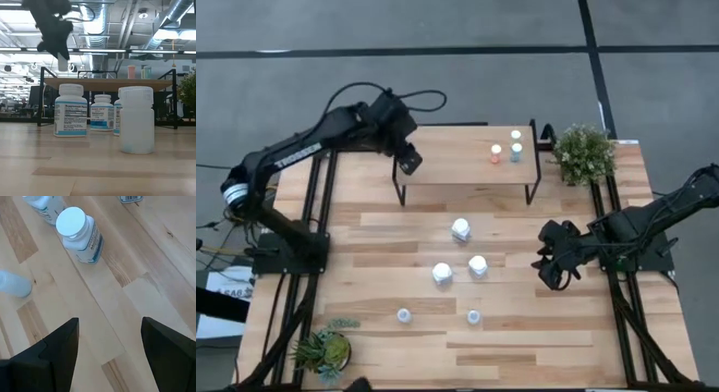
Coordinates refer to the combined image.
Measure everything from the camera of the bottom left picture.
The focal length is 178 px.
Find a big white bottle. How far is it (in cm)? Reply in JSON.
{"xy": [78, 231], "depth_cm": 21.2}
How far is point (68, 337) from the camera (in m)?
0.078
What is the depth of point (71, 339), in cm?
8.3
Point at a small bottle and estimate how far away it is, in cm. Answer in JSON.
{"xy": [11, 282], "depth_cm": 27.0}
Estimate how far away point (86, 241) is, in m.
0.230
